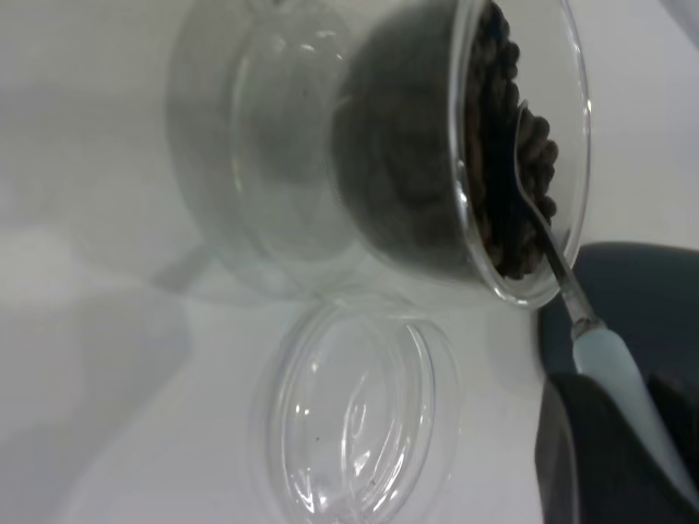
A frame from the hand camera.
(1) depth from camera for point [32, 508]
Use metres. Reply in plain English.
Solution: Estimated at 0.156 m.
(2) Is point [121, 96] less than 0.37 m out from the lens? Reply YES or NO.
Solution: YES.
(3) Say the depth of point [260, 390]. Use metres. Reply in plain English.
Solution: About 0.211 m from the camera.
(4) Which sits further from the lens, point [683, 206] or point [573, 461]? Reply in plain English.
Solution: That's point [683, 206].
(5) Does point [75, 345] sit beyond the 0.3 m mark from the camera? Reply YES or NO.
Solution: NO.
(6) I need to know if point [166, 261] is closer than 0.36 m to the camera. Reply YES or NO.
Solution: YES.
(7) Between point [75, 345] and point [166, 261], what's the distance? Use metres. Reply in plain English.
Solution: I get 0.033 m.
